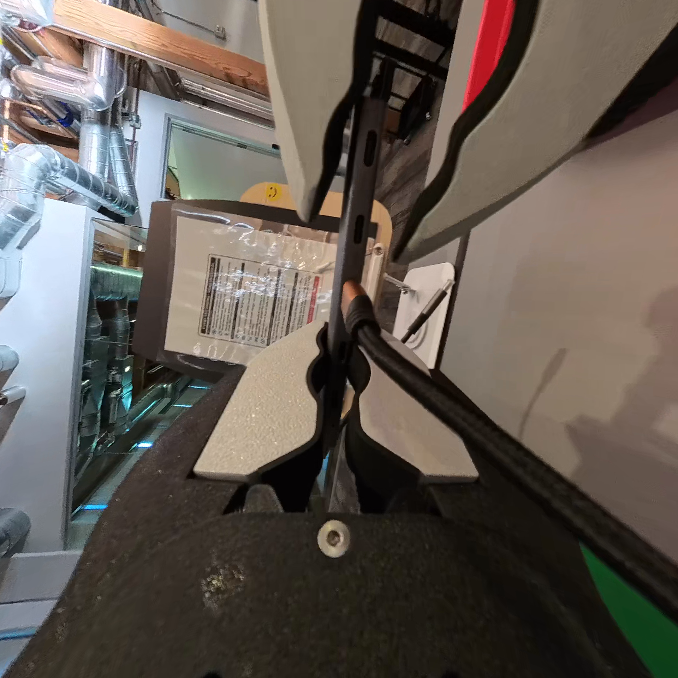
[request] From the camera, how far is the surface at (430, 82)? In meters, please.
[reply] 2.05
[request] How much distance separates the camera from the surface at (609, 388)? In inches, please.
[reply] 9
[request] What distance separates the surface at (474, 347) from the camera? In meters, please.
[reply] 0.39
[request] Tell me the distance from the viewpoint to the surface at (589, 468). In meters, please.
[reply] 0.24
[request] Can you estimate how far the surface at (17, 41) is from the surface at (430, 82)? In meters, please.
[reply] 3.19
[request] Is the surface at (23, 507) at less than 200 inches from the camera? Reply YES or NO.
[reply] YES
